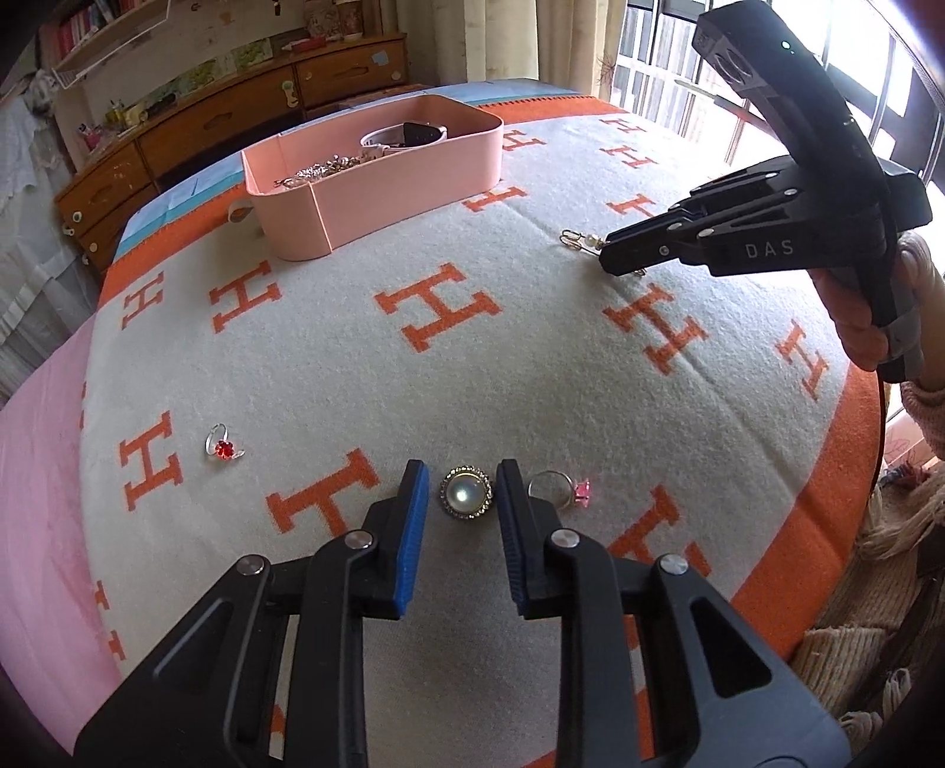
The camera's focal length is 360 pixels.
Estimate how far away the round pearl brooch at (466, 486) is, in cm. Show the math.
True size: about 2.0 cm
Edges: (466, 465), (466, 520)
Size in the image = 520 - 465 = 55 px
Distance from the camera = focal length * true size / size in the image = 360 * 2.0 / 55 = 13.1 cm
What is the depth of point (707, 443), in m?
0.133
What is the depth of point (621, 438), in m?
0.137
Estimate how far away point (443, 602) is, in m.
0.106
